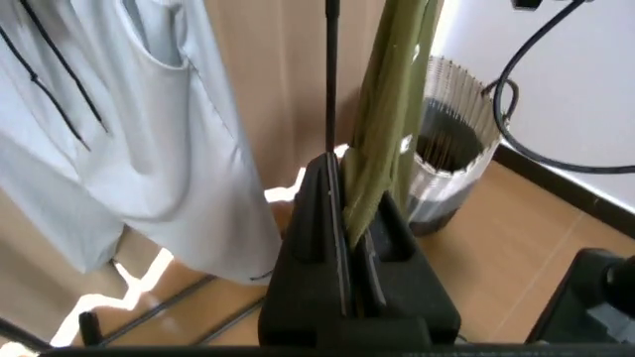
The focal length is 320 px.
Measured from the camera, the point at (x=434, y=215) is 102.5 cm away.
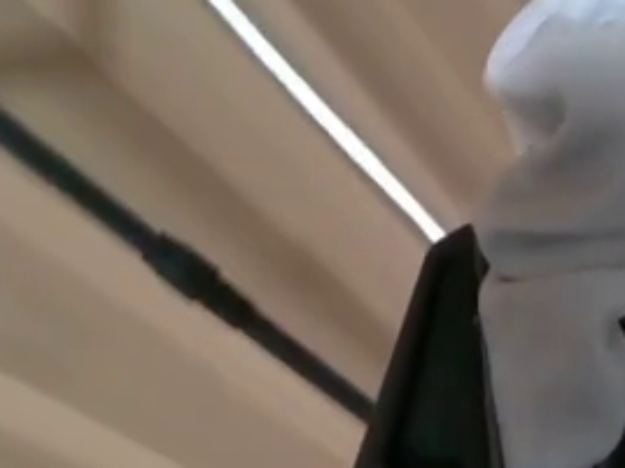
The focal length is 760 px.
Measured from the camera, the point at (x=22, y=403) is 81.1 cm away.
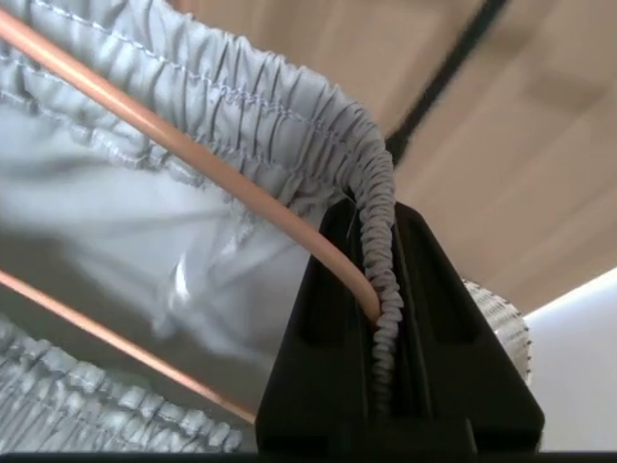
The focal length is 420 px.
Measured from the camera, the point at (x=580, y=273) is 106.5 cm away.
